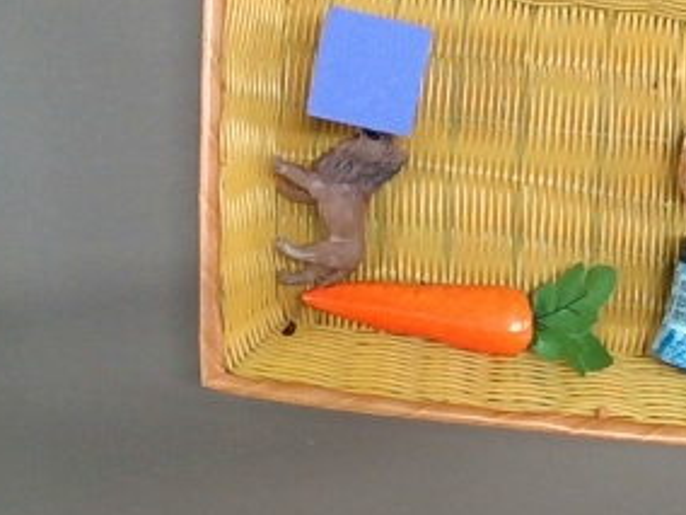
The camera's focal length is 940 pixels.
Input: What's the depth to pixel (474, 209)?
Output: 58.6 centimeters
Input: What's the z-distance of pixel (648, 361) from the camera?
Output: 57.9 centimeters
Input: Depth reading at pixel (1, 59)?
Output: 61.3 centimeters
